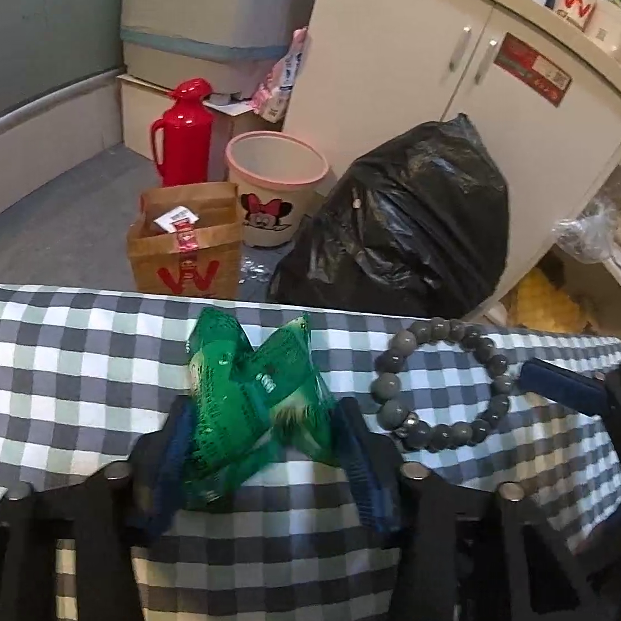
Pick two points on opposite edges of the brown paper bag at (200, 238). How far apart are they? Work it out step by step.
Real size ~ 18.5 cm
Edge pixels: (127, 233), (241, 241)
Apparent size = sqrt((241 - 127)**2 + (241 - 233)**2) = 114 px
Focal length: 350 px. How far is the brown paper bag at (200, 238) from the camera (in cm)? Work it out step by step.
Depth = focal length * real size / apparent size = 350 * 18.5 / 114 = 56.8 cm
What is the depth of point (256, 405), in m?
0.107
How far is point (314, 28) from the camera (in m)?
0.547
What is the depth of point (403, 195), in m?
0.573
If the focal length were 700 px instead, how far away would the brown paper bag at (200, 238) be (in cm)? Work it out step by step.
Depth = focal length * real size / apparent size = 700 * 18.5 / 114 = 113.6 cm
